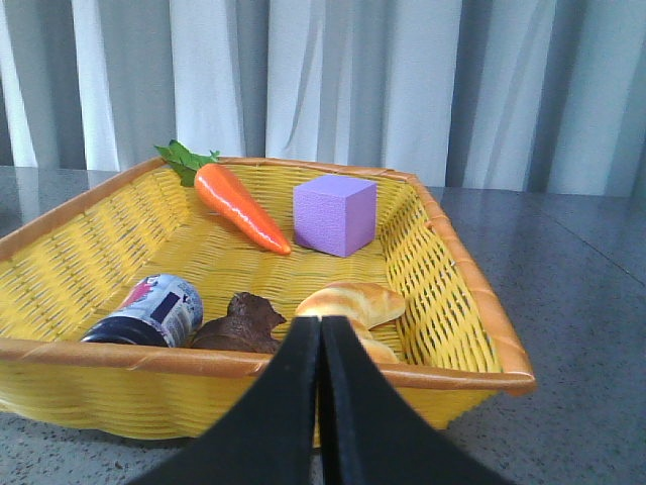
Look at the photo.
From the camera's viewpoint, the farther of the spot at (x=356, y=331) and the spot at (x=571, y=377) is the spot at (x=571, y=377).
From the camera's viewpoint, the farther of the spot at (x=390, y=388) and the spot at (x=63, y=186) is the spot at (x=63, y=186).
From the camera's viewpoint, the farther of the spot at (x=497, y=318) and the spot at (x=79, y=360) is the spot at (x=497, y=318).
